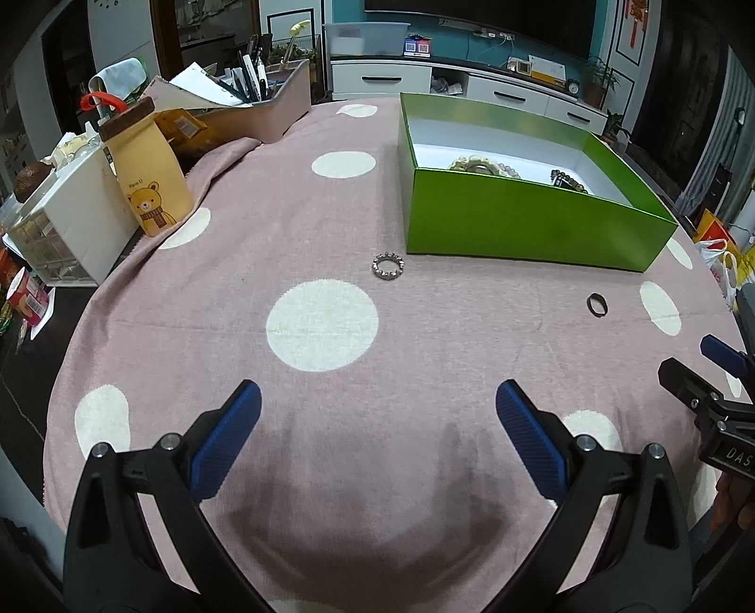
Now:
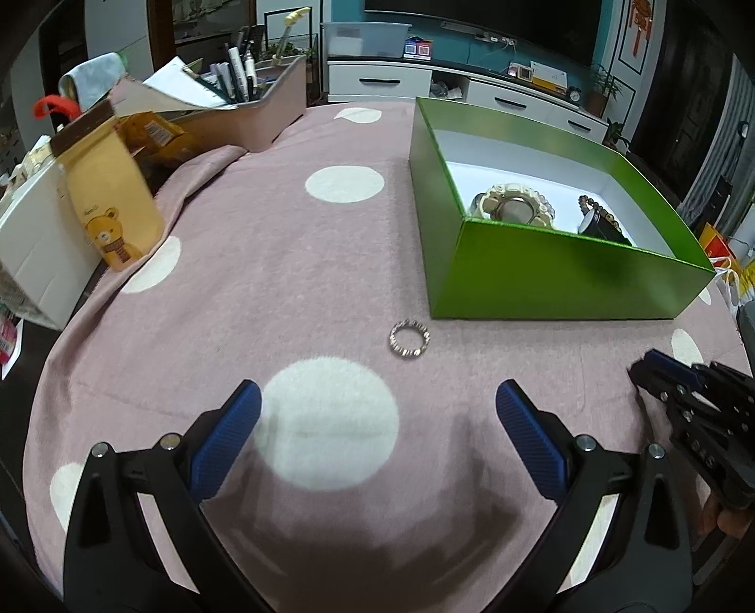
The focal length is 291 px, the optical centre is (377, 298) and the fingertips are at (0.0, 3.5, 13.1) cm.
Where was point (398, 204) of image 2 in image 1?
[386, 178]
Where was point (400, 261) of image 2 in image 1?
[385, 217]
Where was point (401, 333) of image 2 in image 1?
[382, 263]
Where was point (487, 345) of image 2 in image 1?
[451, 273]
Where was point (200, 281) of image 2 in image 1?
[228, 236]
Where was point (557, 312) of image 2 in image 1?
[512, 251]
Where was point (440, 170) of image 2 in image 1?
[407, 145]
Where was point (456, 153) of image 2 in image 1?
[433, 137]
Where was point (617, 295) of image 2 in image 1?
[577, 241]
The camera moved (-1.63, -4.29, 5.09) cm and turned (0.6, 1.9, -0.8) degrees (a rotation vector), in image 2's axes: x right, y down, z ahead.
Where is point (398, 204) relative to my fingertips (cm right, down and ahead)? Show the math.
Same point in image 1: (386, 178)
Lens distortion: too large to triangulate
Depth by eye ~ 23.3 cm
Right of the camera ~ 1.8 cm
Down from the camera ~ -7.9 cm
Offset = (right, down, depth) - fingertips = (1.8, -7.9, 23.3) - (0.0, 3.5, 13.1) = (1.8, -11.4, 10.2) cm
Would closing now pinch that exact spot? no
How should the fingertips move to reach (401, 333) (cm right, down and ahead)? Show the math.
Same point in image 1: (382, 263)
Lens distortion: small
With the camera's turn undone = (382, 263) rotated by (-0.6, -1.9, 0.8) degrees = (373, 266)
Parallax in y = 266 - 333 = -67 px
Pixels from centre = 266 - 298 = -32 px
Depth = (focal length * move down - pixels from centre * move ahead) / parallax = (291 * (-4.29) - (-32) * 5.09) / (-67) = (-1248.39 - (-162.88)) / (-67) = -1085.51 / (-67) = 16.2 cm
Right of the camera = (x - centre x) * depth / focal length = (401 - 377) * 16.2 / 291 = 1.3 cm
Down from the camera = (y - centre y) * depth / focal length = (333 - 298) * 16.2 / 291 = 1.9 cm
Offset = (right, down, depth) - fingertips = (1.3, 1.9, 16.2) - (0.0, 3.5, 13.1) = (1.3, -1.6, 3.1) cm
Would closing now pinch that exact spot? no
